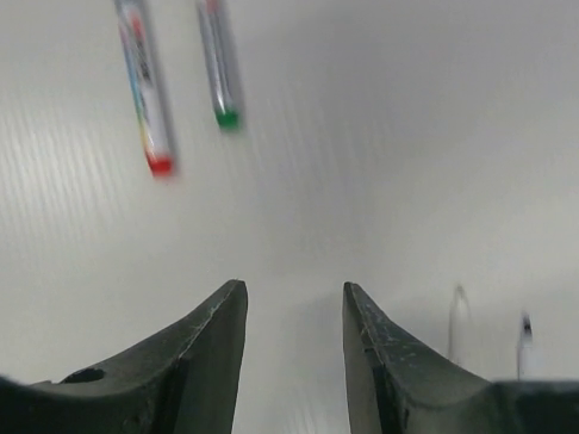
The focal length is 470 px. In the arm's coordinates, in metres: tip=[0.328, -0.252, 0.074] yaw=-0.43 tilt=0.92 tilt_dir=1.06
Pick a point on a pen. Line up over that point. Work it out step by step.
Pen: at (132, 22)
Spot straight below the gripper: (304, 285)
Error right in the picture ≈ -0.075 m
Error up in the picture ≈ 0.112 m
Picture right, in the arm's axes = (cos(yaw), sin(yaw)) = (cos(-0.43), sin(-0.43)) = (0.909, -0.417)
Picture up, in the arm's axes = (-sin(yaw), cos(yaw)) = (0.417, 0.909)
Move = error right · picture right + error up · picture up = -0.075 · (0.909, -0.417) + 0.112 · (0.417, 0.909) = (-0.021, 0.133) m
Goal = tip + move = (0.328, -0.252) + (-0.021, 0.133) = (0.307, -0.119) m
Distance to move = √((-0.021)² + 0.133²) = 0.135 m
Lined up already (within 0.02 m)? 0.135 ≥ 0.02, so no
